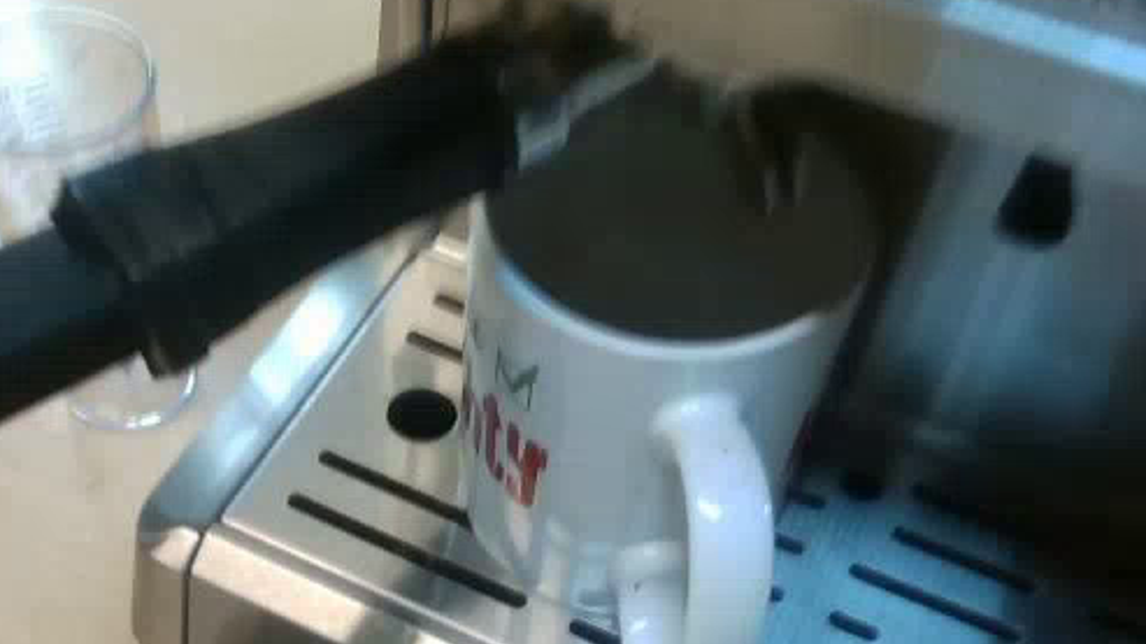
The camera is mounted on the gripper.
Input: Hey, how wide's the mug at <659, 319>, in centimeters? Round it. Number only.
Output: 7
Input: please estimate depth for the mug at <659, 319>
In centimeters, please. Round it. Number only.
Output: 27
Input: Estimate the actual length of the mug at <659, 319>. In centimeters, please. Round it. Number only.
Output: 11
